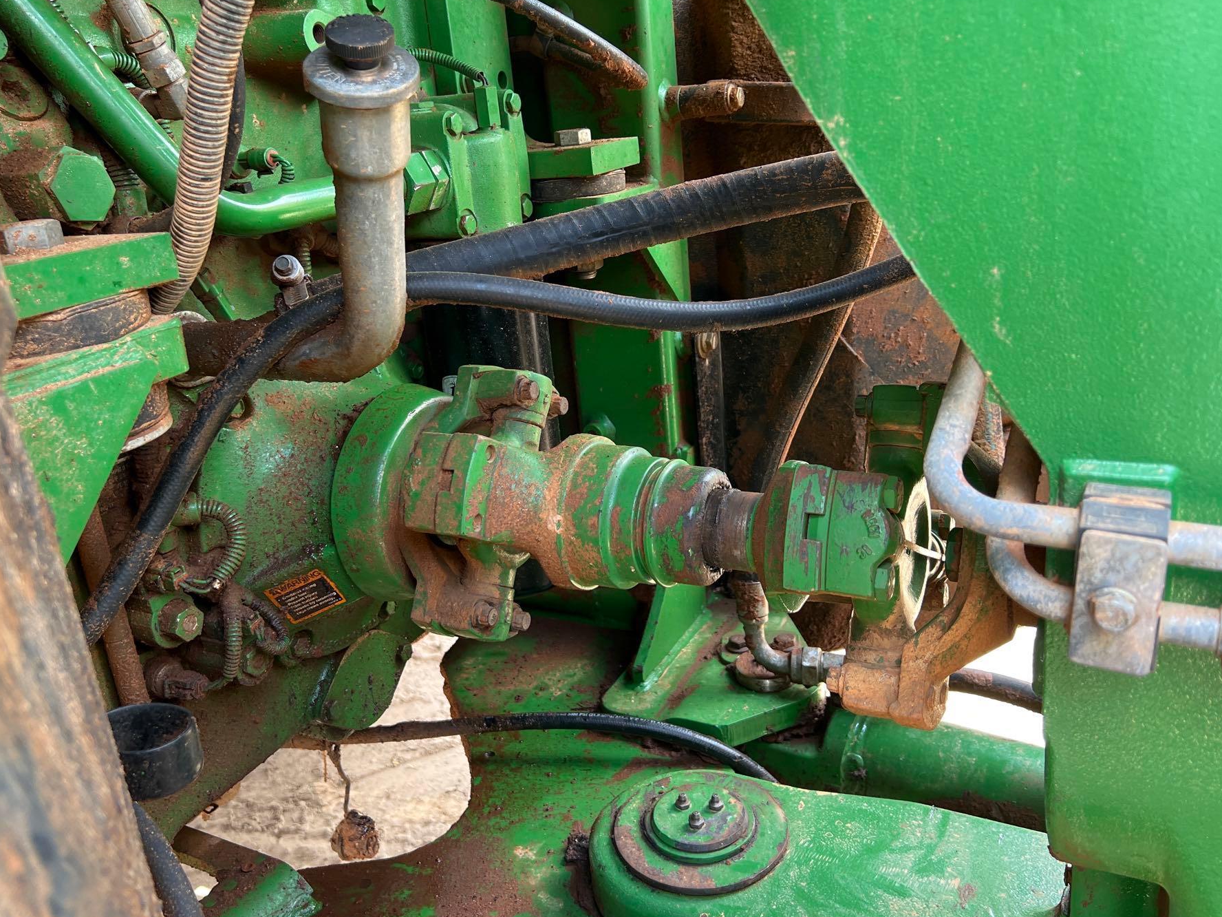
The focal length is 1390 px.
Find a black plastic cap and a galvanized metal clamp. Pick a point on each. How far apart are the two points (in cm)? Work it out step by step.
Black plastic cap: at (156, 747), depth ~ 102.6 cm
Galvanized metal clamp: at (1119, 577), depth ~ 84.3 cm
Offset across the image ~ 65.6 cm
Depth offset = 102.6 - 84.3 = 18.3 cm
Straight-line distance = sqrt(offset across the image**2 + depth offset**2) = sqrt(65.6**2 + 18.3**2) = 68.1 cm
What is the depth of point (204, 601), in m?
1.336
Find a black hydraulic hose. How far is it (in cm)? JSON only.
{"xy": [651, 307], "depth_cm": 127.2}
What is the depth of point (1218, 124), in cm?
81.5
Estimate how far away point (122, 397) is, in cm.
99.5
